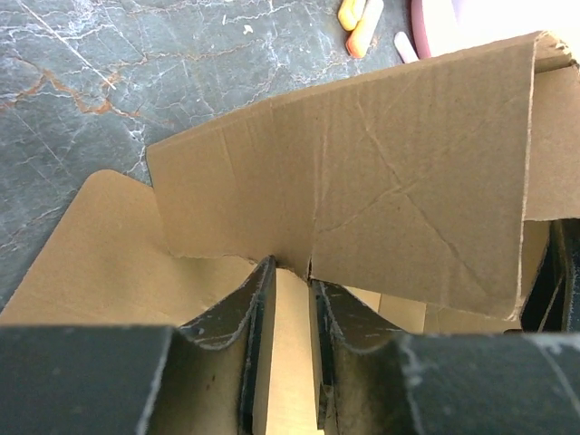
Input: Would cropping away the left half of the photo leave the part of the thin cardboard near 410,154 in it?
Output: yes
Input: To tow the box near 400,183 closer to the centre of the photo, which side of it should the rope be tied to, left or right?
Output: left
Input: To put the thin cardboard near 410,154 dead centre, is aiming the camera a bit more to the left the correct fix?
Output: no
